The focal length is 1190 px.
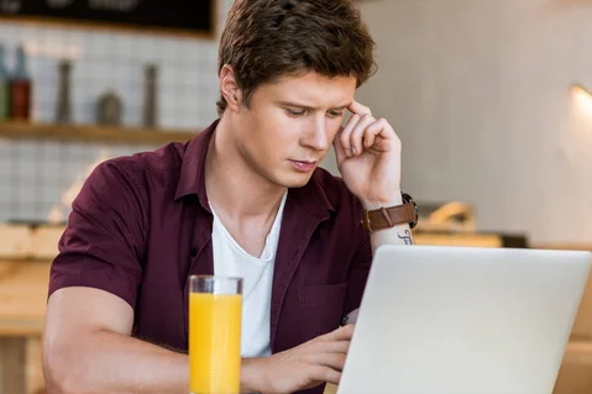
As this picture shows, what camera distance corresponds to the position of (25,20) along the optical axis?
4970 millimetres

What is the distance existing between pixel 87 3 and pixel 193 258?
3.54 m

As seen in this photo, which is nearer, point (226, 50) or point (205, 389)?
point (205, 389)

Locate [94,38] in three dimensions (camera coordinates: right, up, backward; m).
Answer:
(-0.86, 0.68, -5.09)

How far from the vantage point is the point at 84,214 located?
1.67 metres

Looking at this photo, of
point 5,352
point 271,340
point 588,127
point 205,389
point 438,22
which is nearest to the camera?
point 205,389

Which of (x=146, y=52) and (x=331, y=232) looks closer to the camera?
(x=331, y=232)

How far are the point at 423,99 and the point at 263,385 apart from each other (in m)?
3.28

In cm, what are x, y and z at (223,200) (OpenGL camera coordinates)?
(-11, -1, -183)

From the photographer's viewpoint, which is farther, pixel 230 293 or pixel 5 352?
pixel 5 352

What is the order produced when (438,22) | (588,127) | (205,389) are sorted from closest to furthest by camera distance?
(205,389) → (588,127) → (438,22)

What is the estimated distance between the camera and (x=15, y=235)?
308 centimetres

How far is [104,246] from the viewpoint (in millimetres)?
1629

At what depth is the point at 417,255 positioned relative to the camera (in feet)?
4.04

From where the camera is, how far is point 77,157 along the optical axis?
16.6 ft

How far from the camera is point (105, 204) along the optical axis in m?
1.68

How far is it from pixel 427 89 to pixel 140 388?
10.8 ft

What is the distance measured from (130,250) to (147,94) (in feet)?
11.3

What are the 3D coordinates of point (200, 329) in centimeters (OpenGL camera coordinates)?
(-10, -14, -124)

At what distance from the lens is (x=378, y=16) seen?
4.80m

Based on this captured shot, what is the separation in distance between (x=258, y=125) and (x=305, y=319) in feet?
1.00

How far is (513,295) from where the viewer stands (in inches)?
51.9

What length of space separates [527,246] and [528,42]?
777 millimetres
